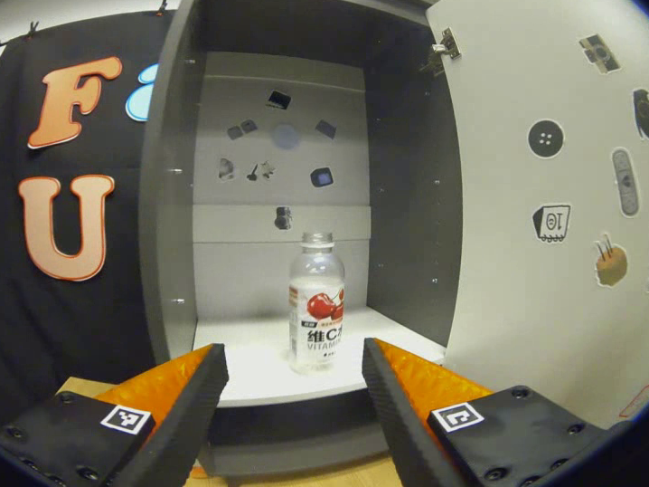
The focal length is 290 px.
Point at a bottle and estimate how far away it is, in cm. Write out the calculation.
Position in the image: (315, 269)
Endpoints: (289, 303), (343, 303)
Size in the image = 343 − 289 = 54 px
Physical size ≈ 6.1 cm
Distance from the camera = focal length × physical size / size in the image = 290 × 6.1 / 54 = 32.8 cm
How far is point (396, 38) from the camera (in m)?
0.426
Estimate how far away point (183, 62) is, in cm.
26.9
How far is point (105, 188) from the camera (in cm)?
61.2
